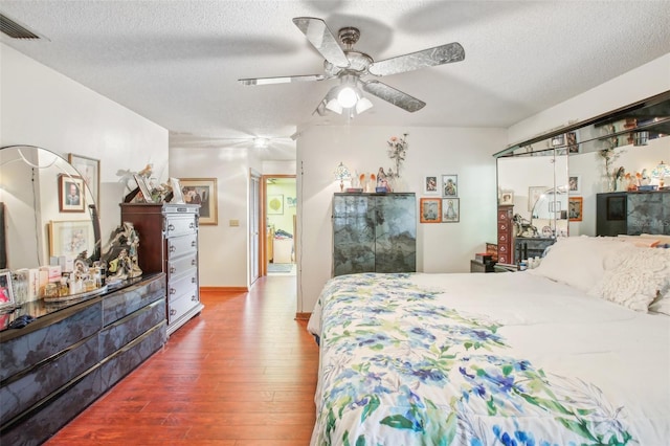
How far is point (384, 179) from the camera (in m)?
3.924
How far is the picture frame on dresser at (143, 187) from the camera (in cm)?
329.3
